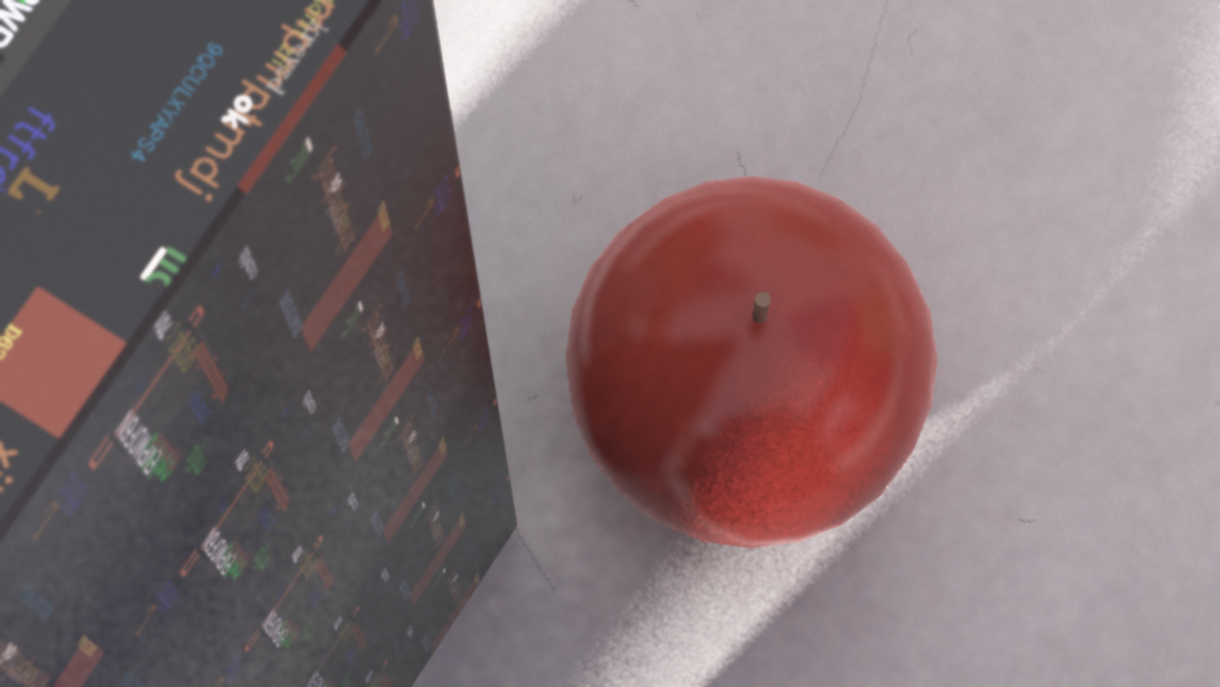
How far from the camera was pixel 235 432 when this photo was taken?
28.2 cm

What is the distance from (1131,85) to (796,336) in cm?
11.4

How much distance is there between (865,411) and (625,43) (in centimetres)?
10.8

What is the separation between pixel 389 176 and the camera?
0.281 m

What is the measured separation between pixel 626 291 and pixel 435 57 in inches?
7.63

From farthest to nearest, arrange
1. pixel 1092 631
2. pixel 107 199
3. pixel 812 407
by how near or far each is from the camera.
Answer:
pixel 1092 631 > pixel 812 407 > pixel 107 199

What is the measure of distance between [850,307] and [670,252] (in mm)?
32

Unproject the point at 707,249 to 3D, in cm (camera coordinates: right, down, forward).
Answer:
(1.6, -1.6, 45.9)

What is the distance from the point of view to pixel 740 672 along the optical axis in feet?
1.635

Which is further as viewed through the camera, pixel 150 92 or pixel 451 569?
pixel 451 569

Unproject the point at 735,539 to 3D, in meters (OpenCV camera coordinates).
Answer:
(0.022, 0.034, 0.472)

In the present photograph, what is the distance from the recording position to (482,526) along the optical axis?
1.531 feet

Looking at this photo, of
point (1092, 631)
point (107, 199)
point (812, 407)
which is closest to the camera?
point (107, 199)

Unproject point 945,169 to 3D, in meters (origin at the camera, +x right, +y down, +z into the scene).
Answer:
(0.064, -0.033, 0.524)

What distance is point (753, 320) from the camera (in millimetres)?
453

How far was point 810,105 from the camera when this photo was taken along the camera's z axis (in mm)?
527

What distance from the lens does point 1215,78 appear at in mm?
528

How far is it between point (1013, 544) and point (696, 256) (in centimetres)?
9.1

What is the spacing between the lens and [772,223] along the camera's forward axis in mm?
462

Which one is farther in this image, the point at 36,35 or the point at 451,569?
the point at 451,569

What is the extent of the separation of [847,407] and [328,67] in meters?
0.225

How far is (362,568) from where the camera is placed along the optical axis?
38.8 centimetres
